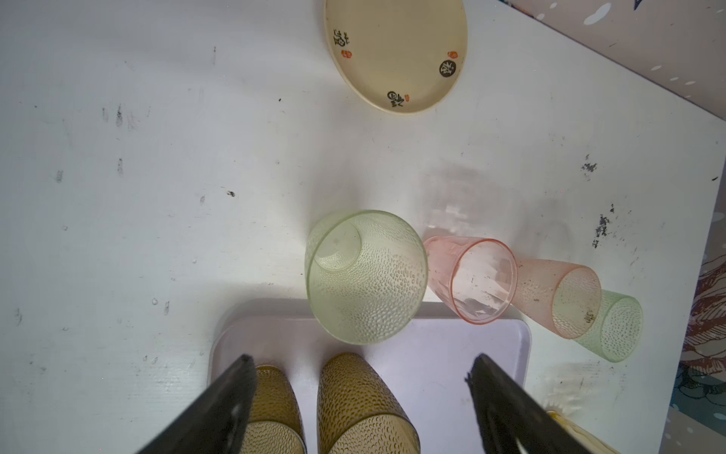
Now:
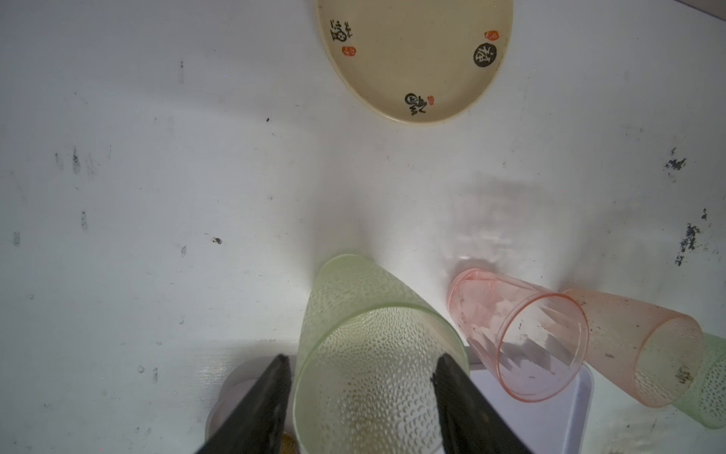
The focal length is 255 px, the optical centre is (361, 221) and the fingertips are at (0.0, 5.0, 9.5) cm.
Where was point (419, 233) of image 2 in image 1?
[396, 202]
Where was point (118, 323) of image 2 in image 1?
[139, 258]
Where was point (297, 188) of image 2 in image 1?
[299, 157]
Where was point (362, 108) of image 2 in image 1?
[354, 98]
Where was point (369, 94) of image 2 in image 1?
[362, 88]
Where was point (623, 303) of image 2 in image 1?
[547, 262]
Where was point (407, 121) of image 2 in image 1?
[389, 110]
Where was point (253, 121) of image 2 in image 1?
[266, 99]
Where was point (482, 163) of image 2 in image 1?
[445, 151]
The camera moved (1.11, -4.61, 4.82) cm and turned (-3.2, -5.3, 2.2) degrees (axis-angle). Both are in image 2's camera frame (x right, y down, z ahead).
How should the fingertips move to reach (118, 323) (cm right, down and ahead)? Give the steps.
In image 1: (139, 258)
Lens distortion: small
Corrected for the turn = (139, 258) rotated by (3.2, 5.3, -2.2) degrees = (180, 249)
Parallax in y = 249 - 323 = -74 px
Pixels from centre = 249 - 221 = 28 px
Depth = (focal length · move down - pixels from centre · move ahead) / parallax = (255 · (-4.61) - 28 · 4.82) / (-74) = (-1175.55 - 134.96) / (-74) = -1310.51 / (-74) = 17.7 cm
Right of the camera ≈ -16.9 cm
Down from the camera ≈ 6.7 cm
From the fingertips = (right, down, depth) - fingertips = (-16.9, 6.7, 17.7) - (0.0, 5.0, 9.5) = (-16.9, 1.7, 8.2) cm
Between the fingers? no
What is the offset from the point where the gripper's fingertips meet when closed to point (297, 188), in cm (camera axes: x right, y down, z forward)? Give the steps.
In image 1: (299, 157)
Lens distortion: small
Corrected for the turn = (299, 157) rotated by (3.2, 5.3, -2.2) degrees = (320, 145)
Parallax in y = 145 - 188 = -43 px
Pixels from centre = 145 - 221 = -76 px
Depth = (focal length · move down - pixels from centre · move ahead) / parallax = (255 · (-4.61) - (-76) · 4.82) / (-43) = (-1175.55 - (-366.32)) / (-43) = -809.23 / (-43) = 18.8 cm
Right of the camera ≈ -4.7 cm
Down from the camera ≈ -2.3 cm
From the fingertips = (right, down, depth) - fingertips = (-4.7, -2.3, 18.8) - (0.0, 5.0, 9.5) = (-4.7, -7.3, 9.3) cm
Between the fingers? no
